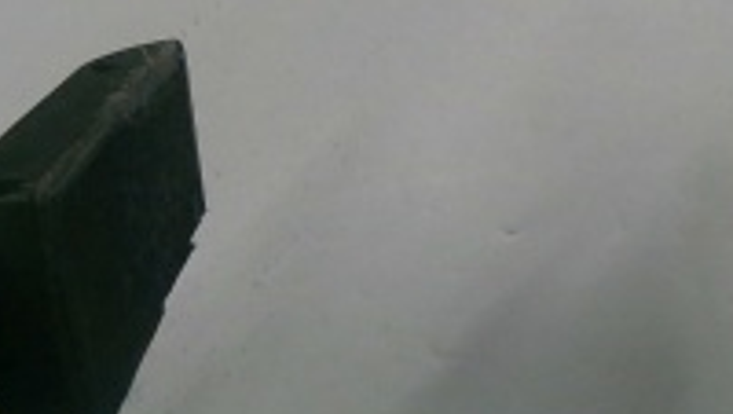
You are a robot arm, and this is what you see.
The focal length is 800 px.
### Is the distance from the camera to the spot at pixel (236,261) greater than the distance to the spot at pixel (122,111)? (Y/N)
Y

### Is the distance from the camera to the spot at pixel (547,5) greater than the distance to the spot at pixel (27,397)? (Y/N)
Y

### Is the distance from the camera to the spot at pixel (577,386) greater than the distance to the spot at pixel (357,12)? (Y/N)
N

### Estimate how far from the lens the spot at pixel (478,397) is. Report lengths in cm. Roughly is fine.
12 centimetres

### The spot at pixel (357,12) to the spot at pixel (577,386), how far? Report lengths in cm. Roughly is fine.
9 centimetres

